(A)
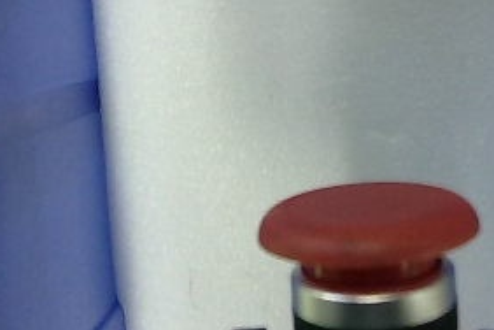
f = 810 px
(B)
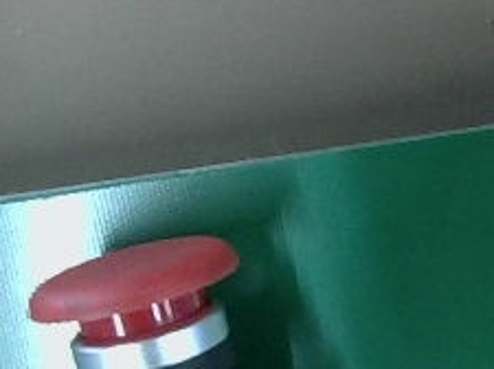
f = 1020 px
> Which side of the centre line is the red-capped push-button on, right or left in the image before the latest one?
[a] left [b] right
[b]
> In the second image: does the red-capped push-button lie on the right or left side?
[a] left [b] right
[a]
